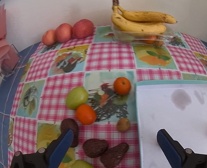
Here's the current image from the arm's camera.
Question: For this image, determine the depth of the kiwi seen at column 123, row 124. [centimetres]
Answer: 15.8

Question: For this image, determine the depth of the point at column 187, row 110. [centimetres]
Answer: 16.0

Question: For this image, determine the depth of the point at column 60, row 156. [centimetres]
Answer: 6.9

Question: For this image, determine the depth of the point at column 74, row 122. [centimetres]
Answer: 17.2

